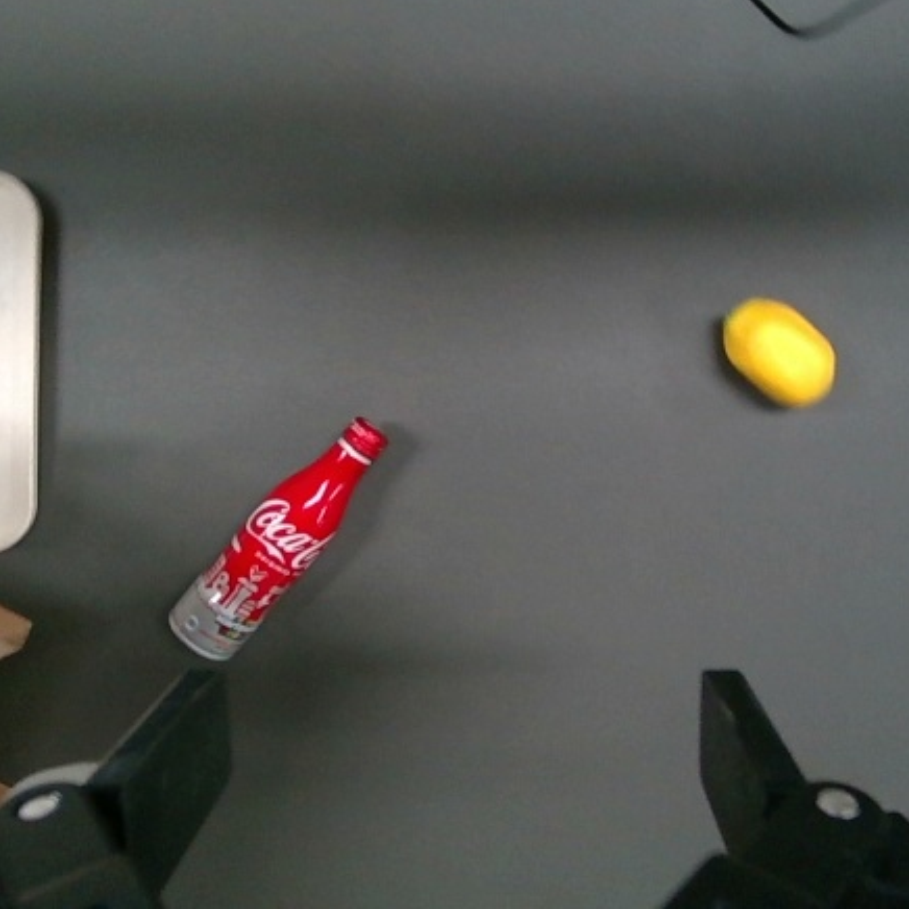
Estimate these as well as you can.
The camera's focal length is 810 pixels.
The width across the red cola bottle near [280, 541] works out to 5.2 cm.
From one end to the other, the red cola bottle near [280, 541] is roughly 19.6 cm.
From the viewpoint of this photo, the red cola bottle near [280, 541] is 52.8 cm away.
